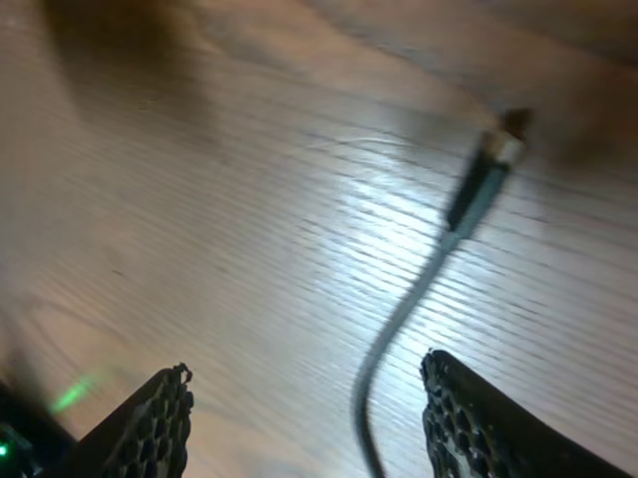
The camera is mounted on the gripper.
From where the picture was taken, the point at x=223, y=153 is about 16 cm away.
From where the picture was taken, the point at x=285, y=274 is about 17 cm away.
From where the picture was taken, the point at x=354, y=231 is about 15 cm away.
From where the picture was taken, the point at x=425, y=401 is about 8 cm away.
From where the picture was taken, the point at x=53, y=93 is about 19 cm away.
From where the picture was taken, the point at x=201, y=337 is about 21 cm away.
The estimated depth of the point at x=410, y=402 from the camera is 9 cm.
The distance separating the point at x=354, y=231 and the point at x=201, y=337 is roughly 11 cm.
